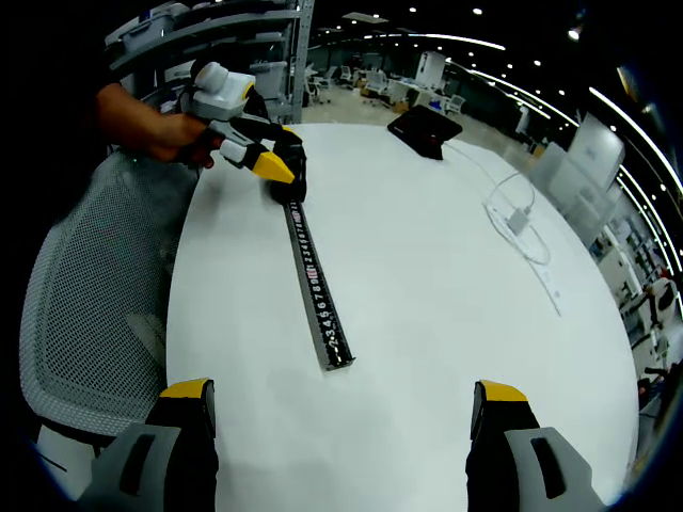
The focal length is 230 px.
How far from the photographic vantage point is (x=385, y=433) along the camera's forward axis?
0.159 metres

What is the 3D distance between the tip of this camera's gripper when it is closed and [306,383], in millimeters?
75

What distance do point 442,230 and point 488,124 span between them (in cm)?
557.8

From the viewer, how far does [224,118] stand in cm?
20.3

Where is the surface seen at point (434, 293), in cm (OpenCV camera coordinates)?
(10.8, 2.8, 25.2)

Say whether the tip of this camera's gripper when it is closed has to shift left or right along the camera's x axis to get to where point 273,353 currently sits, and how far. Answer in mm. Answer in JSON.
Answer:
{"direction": "left", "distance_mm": 69}

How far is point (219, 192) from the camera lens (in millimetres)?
318

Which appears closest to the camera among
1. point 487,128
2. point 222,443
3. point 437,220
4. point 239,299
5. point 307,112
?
point 222,443

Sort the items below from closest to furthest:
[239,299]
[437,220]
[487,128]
1. [239,299]
2. [437,220]
3. [487,128]

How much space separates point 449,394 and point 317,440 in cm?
13.3

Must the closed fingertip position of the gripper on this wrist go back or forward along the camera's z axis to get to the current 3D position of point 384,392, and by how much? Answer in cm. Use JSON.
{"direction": "forward", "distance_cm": 5.6}

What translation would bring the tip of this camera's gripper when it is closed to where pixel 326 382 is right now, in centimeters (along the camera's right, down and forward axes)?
(-2.0, 3.7, 5.7)

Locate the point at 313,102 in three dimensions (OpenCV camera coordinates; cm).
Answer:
(-49.3, -268.0, 285.9)

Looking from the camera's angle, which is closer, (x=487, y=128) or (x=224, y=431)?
(x=224, y=431)

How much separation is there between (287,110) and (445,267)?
115.2 cm

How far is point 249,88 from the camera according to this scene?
190 millimetres

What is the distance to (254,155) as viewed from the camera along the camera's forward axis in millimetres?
223

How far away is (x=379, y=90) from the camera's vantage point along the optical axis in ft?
10.182

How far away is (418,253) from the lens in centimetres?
28.6

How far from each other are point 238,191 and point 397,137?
0.458 metres

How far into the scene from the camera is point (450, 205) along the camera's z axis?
0.369 metres

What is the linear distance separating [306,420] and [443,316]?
0.590 ft

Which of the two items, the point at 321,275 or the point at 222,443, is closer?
the point at 222,443

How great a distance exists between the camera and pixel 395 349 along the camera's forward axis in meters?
0.208

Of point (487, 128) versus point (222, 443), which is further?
point (487, 128)

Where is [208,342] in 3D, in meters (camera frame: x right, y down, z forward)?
(-0.132, 0.071, 0.184)

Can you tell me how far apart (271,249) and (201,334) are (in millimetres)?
129
